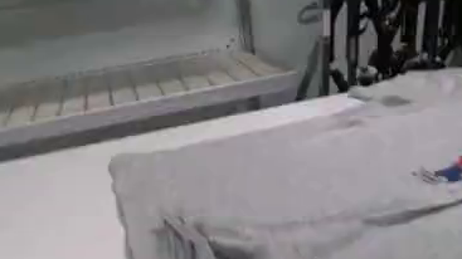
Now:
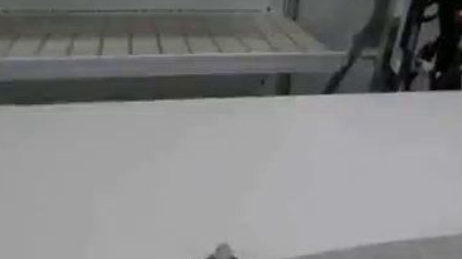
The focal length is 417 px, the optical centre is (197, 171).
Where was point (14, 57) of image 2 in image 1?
[14, 124]
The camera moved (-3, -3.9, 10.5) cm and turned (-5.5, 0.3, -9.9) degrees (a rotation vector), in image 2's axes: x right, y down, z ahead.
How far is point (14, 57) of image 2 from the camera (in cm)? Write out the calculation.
In image 1: (14, 124)
Lens distortion: small
Without the rotation = (14, 124) rotated by (5.5, -0.3, 9.9) degrees = (22, 51)
Shift in x = 22 − 14 = 8 px, too small to triangulate
Estimated depth ≈ 71.1 cm
